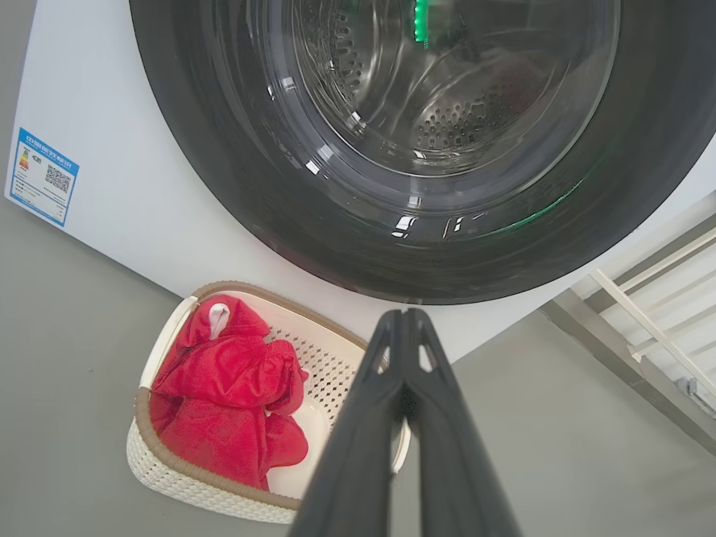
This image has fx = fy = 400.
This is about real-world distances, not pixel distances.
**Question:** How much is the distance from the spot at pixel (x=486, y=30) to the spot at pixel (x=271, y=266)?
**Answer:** 34.8 centimetres

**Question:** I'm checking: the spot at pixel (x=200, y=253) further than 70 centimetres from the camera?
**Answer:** no

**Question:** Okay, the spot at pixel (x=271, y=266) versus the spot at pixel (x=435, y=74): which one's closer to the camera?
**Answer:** the spot at pixel (x=435, y=74)

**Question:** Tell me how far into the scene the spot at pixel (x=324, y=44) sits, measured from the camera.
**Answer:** 36.8 centimetres

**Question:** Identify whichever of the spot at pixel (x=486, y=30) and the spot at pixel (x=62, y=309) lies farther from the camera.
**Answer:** the spot at pixel (x=62, y=309)

